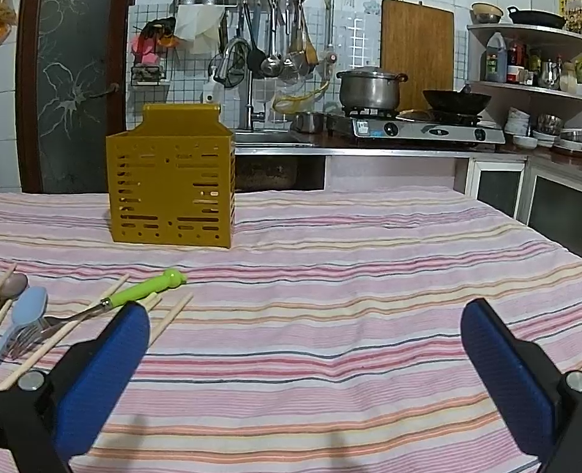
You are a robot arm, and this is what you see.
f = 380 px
Is the yellow notice at pixel (574, 10) less than 60 cm from the camera? True or false? false
Which one is more distant from the lens: the point at (412, 260) or the point at (418, 226)? point at (418, 226)
is the point at (133, 46) more distant from the lens than the point at (483, 428)
True or false? true
